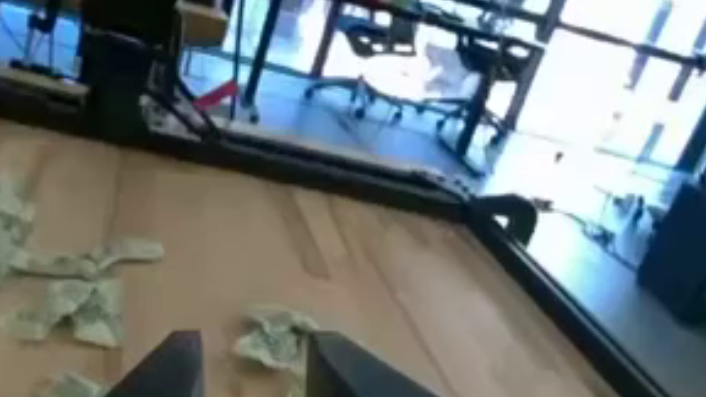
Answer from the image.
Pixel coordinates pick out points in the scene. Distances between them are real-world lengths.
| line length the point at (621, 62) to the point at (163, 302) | 489.3 cm |
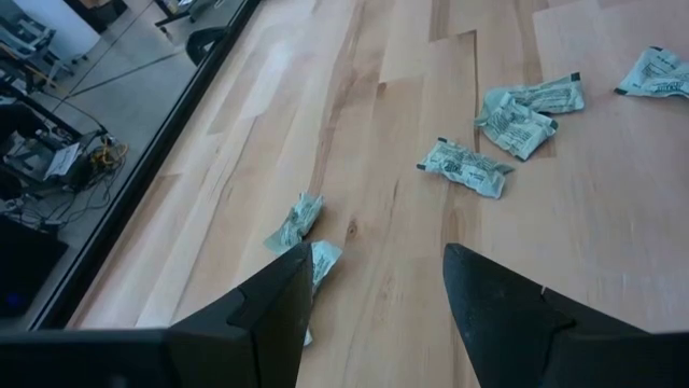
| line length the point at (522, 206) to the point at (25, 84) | 433.3 cm |
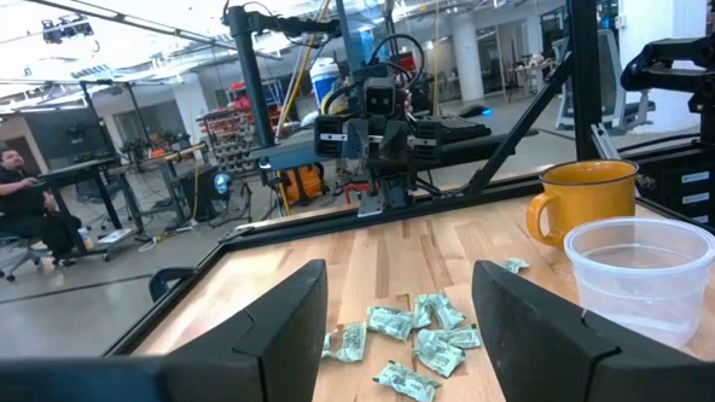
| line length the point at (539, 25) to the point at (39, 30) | 440.6 cm |
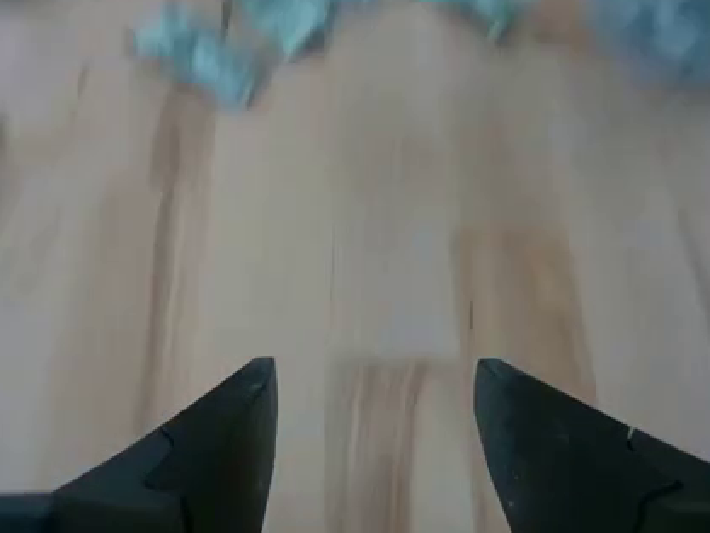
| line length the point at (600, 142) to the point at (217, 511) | 21.1 cm |
